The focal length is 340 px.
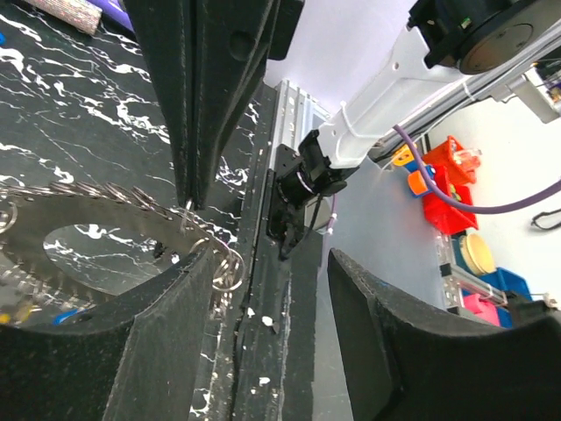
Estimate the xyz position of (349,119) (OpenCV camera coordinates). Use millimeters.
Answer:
(94, -117, 431)

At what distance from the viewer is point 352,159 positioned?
1.547ft

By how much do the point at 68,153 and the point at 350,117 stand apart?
345 mm

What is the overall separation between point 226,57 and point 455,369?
0.105 metres

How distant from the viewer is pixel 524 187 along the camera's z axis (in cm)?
226.5

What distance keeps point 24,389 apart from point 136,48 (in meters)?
0.601

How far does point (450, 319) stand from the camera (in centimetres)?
7.3

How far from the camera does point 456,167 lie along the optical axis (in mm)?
2356

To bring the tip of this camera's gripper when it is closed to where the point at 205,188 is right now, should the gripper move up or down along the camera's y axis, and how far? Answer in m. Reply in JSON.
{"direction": "up", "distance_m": 0.029}

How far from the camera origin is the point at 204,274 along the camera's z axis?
0.427ft

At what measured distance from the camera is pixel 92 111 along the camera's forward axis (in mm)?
449

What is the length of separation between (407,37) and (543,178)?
2.478 m

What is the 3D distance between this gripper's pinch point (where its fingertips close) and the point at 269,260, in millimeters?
380

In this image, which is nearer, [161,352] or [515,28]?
[161,352]

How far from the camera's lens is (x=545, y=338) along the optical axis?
0.035 meters

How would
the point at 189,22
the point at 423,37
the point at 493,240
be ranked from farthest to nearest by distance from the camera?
the point at 493,240, the point at 423,37, the point at 189,22

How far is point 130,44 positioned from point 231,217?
1.043 feet

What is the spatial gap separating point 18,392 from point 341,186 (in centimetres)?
48.7

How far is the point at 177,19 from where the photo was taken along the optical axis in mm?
103

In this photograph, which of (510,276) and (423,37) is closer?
(423,37)

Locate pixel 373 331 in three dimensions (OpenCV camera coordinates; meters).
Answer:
(0.024, 0.028, 0.082)

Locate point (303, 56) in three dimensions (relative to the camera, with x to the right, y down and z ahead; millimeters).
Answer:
(61, -321, 702)

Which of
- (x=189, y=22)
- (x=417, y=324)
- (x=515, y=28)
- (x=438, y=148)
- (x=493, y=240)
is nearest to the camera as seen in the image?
(x=417, y=324)

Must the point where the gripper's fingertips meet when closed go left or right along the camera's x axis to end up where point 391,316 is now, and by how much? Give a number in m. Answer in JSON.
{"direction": "right", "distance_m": 0.028}

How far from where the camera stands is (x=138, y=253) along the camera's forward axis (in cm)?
40.9

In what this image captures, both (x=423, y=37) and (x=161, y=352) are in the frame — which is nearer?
(x=161, y=352)

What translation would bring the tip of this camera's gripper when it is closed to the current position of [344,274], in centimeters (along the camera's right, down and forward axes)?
(2.5, 0.2, -3.7)
